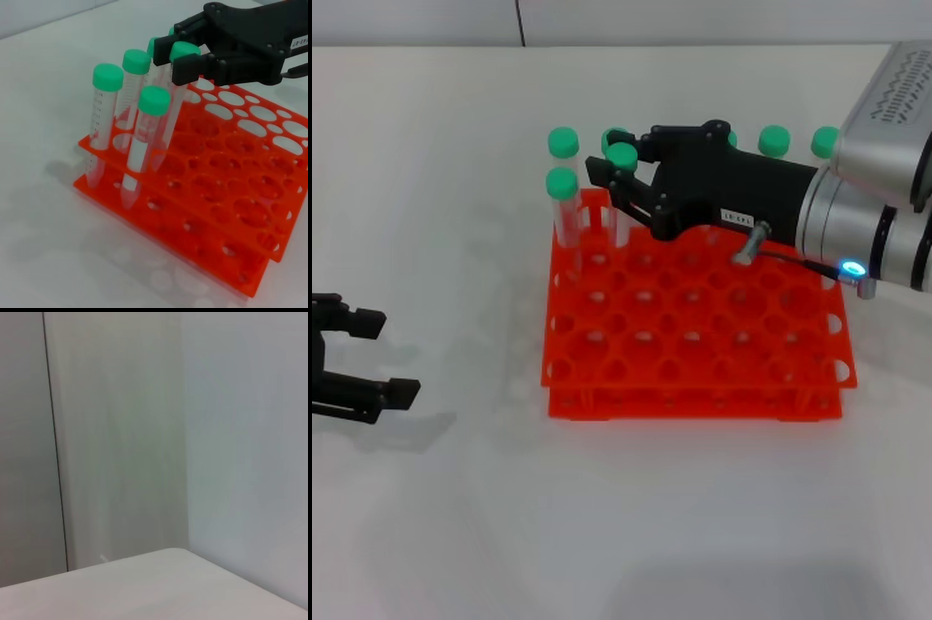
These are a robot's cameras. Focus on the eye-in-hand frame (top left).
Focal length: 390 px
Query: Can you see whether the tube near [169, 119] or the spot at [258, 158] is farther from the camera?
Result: The spot at [258, 158]
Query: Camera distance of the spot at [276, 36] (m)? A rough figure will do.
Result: ~0.28 m
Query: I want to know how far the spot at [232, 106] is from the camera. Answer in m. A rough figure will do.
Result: ~0.40 m
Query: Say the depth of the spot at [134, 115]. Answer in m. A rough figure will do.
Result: ~0.32 m
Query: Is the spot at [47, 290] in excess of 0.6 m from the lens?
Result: No
